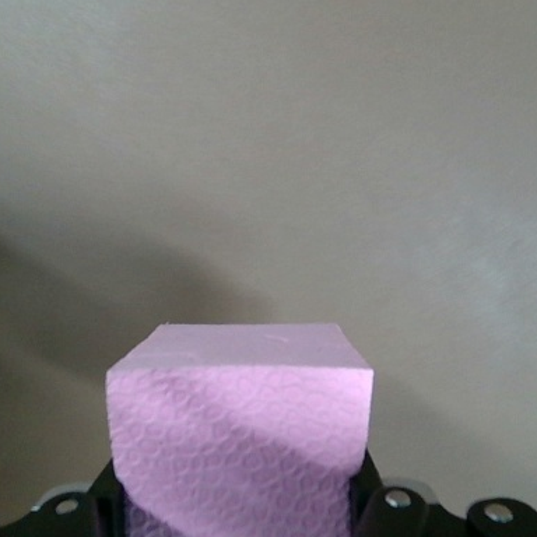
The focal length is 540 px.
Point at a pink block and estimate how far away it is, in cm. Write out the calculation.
Location: (239, 421)
Edge pixels: (113, 453), (362, 453)
Size in pixels = 362 − 113 = 249 px
Physical size ≈ 5.7 cm
Distance = focal length × physical size ÷ size in pixels = 540 × 5.7 ÷ 249 = 12.4 cm
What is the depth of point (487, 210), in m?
0.268
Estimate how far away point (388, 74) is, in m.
0.267
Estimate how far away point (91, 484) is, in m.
0.124
